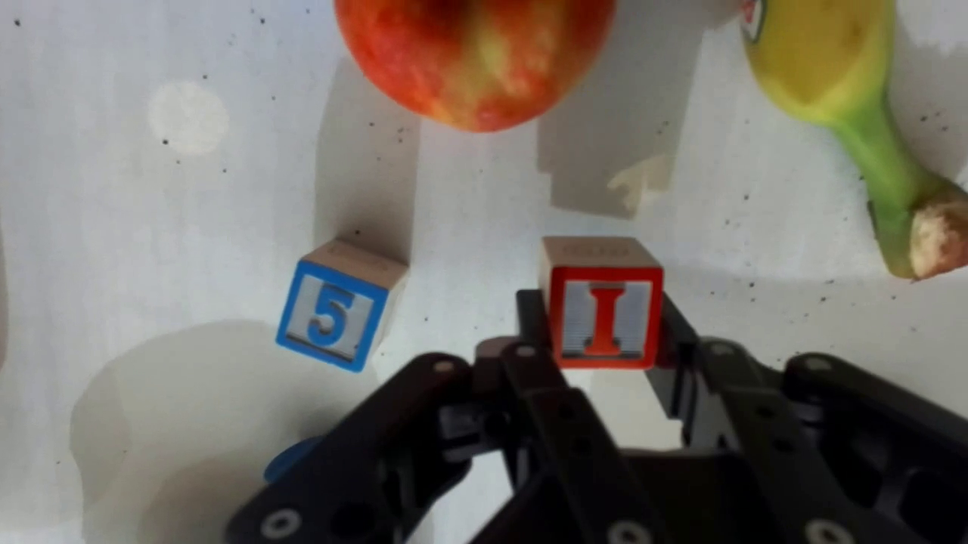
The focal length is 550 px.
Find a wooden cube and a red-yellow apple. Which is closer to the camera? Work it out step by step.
Wooden cube: pixel (600, 280), depth ≈ 14.5 cm
Red-yellow apple: pixel (475, 61), depth ≈ 12.4 cm
Depths: 12.4 < 14.5
Closer to the camera: red-yellow apple
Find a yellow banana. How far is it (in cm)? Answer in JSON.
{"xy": [818, 40], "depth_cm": 14.2}
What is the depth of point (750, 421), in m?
0.095
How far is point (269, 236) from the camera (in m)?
0.197
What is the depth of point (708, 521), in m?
0.082
